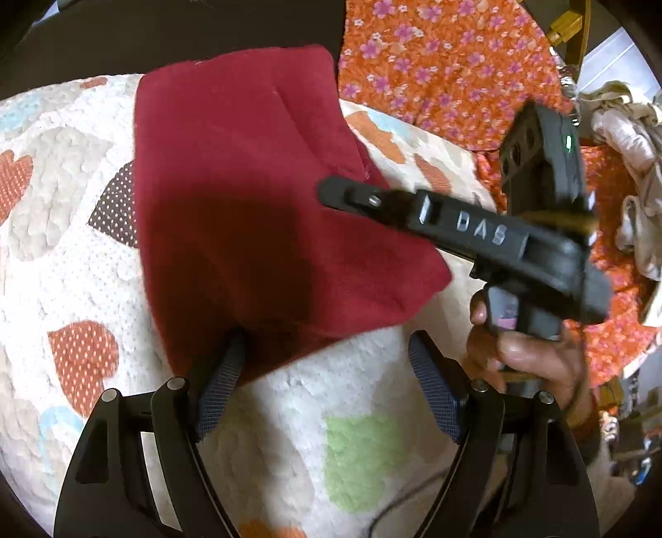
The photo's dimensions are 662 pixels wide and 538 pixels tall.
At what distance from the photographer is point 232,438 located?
0.123m

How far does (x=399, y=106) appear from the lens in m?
0.384

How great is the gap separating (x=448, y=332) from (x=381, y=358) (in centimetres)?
10.6

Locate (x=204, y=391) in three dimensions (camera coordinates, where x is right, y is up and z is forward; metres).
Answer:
(-0.039, -0.038, 0.068)

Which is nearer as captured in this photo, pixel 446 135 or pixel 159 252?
pixel 159 252

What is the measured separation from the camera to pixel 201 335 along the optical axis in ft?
0.413

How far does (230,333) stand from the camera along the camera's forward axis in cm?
10.5

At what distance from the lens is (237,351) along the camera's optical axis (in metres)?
0.102

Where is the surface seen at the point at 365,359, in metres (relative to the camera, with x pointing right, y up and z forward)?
(0.030, -0.068, 0.190)

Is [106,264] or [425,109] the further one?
[425,109]

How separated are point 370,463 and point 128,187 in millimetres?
277

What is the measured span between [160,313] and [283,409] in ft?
0.315

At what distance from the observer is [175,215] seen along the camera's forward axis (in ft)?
0.420

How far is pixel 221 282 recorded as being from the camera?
0.135 m

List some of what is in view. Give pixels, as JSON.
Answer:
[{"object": "dark red folded garment", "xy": [265, 199]}]

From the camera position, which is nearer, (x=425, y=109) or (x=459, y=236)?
(x=459, y=236)

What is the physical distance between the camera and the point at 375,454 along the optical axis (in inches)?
6.30

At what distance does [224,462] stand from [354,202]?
168 millimetres
